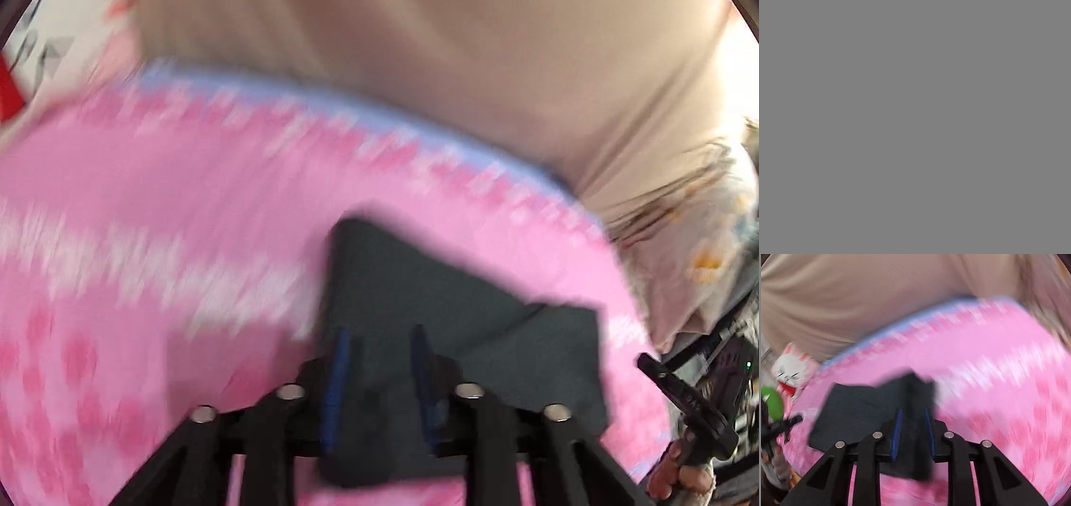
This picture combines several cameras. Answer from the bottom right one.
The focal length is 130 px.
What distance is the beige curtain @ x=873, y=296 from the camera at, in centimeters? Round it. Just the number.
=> 38
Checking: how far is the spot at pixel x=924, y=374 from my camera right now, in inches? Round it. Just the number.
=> 10
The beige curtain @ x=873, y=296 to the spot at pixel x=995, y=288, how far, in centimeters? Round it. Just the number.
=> 49
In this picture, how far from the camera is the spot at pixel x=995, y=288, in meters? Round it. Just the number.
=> 0.32
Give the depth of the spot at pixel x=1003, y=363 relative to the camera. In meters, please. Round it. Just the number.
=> 0.19
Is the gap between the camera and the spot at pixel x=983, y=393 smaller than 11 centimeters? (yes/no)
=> no
